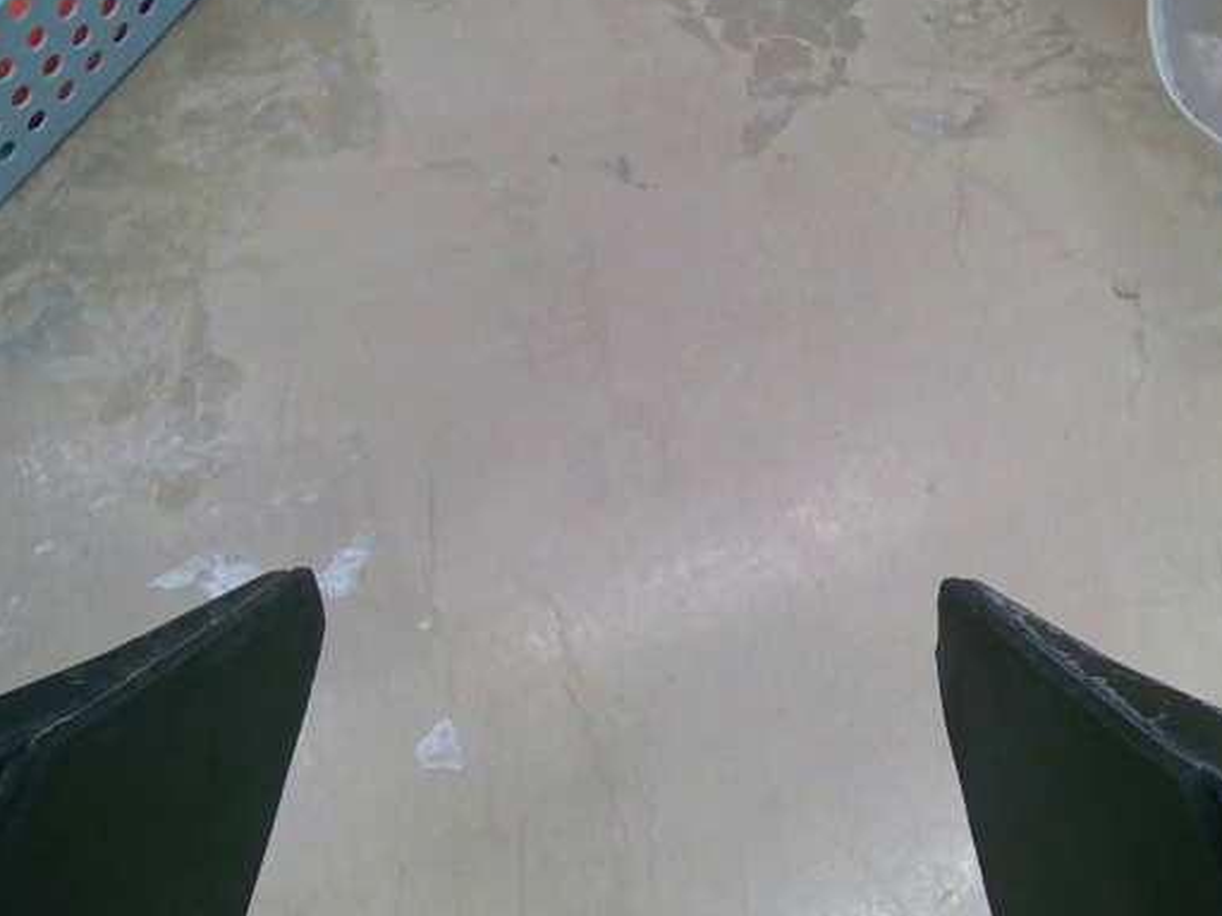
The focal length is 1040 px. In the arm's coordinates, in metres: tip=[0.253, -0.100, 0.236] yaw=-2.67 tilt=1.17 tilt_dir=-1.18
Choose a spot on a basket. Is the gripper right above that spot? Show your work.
Basket: at (8, 108)
Going straight down, the gripper lands at: (535, 699)
Gap right in the picture ≈ -0.185 m
Gap up in the picture ≈ 0.183 m
Picture right, in the arm's axes = (cos(yaw), sin(yaw)) = (cos(-2.67), sin(-2.67)) = (-0.891, -0.454)
Picture up, in the arm's axes = (-sin(yaw), cos(yaw)) = (0.454, -0.891)
Move = gap right × picture right + gap up × picture up = -0.185 × (-0.891, -0.454) + 0.183 × (0.454, -0.891) = (0.248, -0.079) m
Goal = tip + move = (0.253, -0.100) + (0.248, -0.079) = (0.501, -0.179) m
Length of the move = √(0.248² + (-0.079)²) = 0.260 m
Lined up (within 0.02 m)? 0.260 ≥ 0.02, so no
